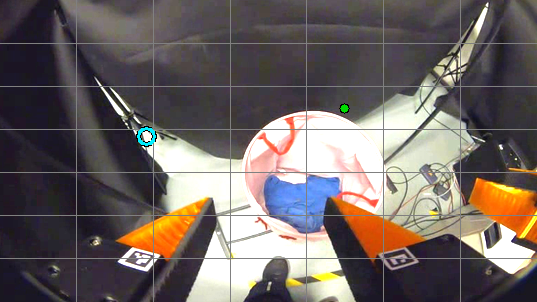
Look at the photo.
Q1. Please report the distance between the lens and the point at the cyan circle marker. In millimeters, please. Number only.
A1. 1158

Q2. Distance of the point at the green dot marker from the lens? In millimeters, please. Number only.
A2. 848

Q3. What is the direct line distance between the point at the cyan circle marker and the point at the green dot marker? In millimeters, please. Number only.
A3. 1071

